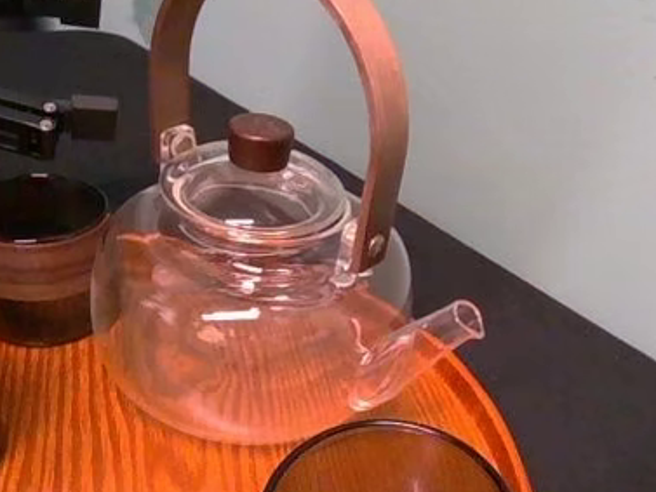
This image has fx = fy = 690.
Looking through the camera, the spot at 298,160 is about 308 mm away.
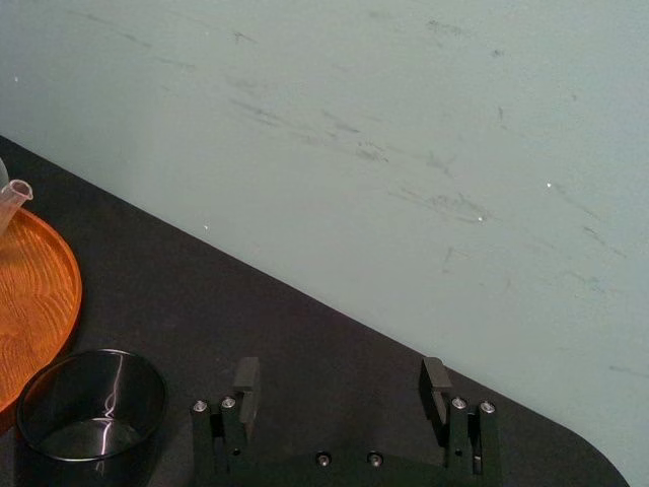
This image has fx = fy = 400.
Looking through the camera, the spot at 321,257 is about 437 mm away.
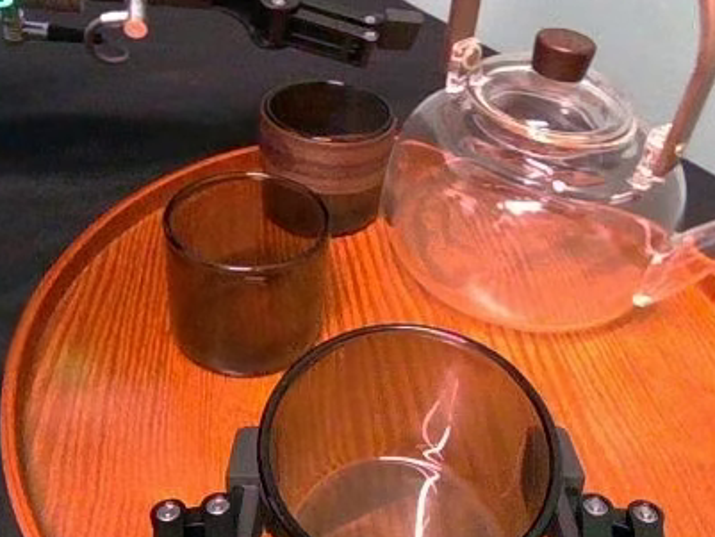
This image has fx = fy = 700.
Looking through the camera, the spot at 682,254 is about 292 mm away.
